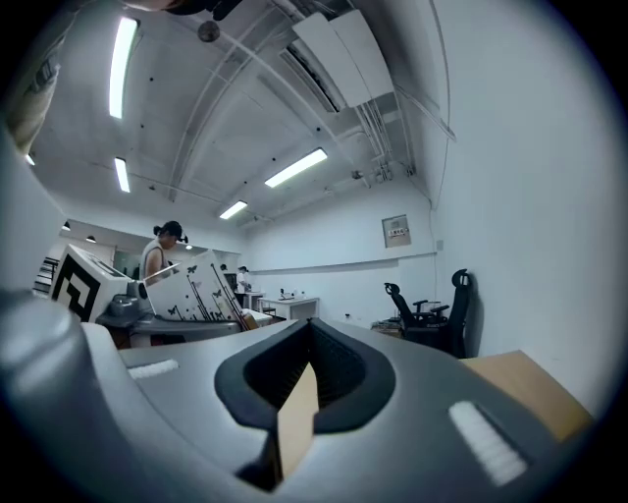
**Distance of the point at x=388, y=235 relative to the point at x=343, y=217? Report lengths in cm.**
The distance is about 97 centimeters.

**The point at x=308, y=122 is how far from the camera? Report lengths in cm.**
Estimated at 177 centimeters.

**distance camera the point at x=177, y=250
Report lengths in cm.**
Roughly 400 centimeters.

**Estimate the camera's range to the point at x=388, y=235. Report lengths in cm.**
Close to 244 centimeters.

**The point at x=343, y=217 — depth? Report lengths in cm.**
Around 301 centimeters.

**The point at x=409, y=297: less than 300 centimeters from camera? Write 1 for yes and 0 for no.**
1

